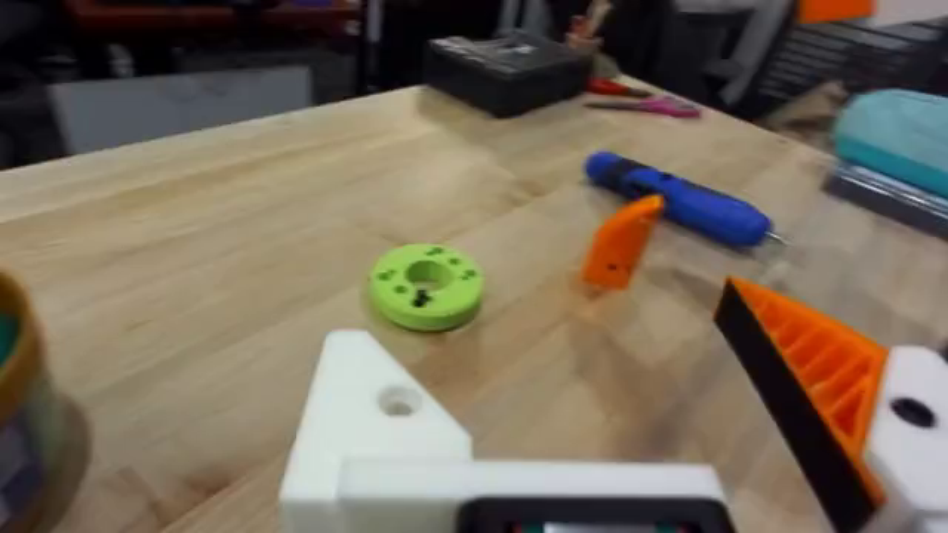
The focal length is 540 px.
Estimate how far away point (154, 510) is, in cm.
27.2
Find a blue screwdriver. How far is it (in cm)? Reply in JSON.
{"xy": [719, 215], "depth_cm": 54.5}
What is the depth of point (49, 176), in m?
0.48
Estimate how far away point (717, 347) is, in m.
0.43
